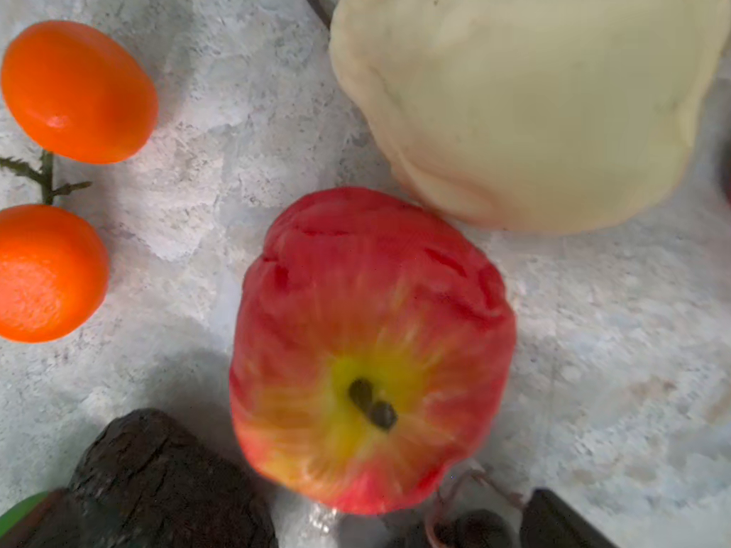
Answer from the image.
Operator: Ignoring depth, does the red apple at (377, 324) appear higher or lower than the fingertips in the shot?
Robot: Higher.
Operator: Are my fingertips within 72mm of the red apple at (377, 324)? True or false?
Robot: True.
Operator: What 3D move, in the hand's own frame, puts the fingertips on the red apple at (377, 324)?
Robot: Right by 15mm, up by 32mm, forward by 12mm.
